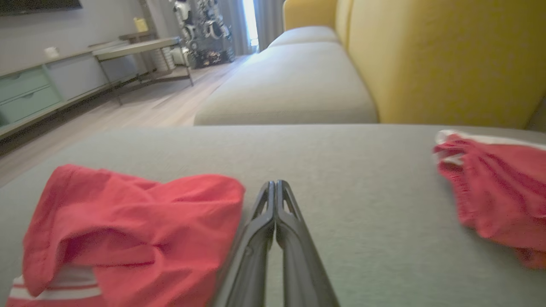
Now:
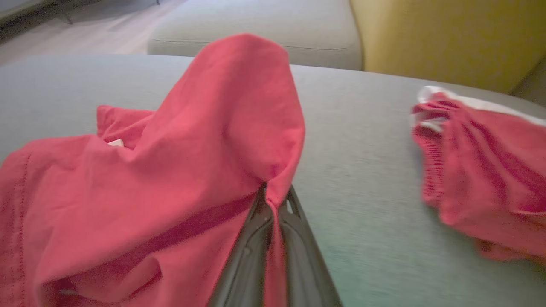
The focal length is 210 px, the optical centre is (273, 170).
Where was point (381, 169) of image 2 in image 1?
[417, 200]
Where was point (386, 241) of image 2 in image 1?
[435, 259]
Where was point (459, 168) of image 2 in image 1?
[483, 190]
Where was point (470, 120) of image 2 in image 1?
[484, 152]
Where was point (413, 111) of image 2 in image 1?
[434, 151]
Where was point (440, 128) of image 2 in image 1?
[460, 162]
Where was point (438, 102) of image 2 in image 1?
[454, 142]
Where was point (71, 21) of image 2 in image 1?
[121, 103]
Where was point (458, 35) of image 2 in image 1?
[460, 86]
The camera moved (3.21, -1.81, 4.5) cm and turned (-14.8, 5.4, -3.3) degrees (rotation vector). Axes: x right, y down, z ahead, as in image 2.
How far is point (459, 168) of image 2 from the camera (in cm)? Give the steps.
Same point in image 1: (483, 190)
Lens distortion: too large to triangulate
Depth ≈ 13.9 cm
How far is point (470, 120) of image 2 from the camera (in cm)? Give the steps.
Same point in image 1: (484, 152)
Lens distortion: too large to triangulate
Depth ≈ 14.7 cm
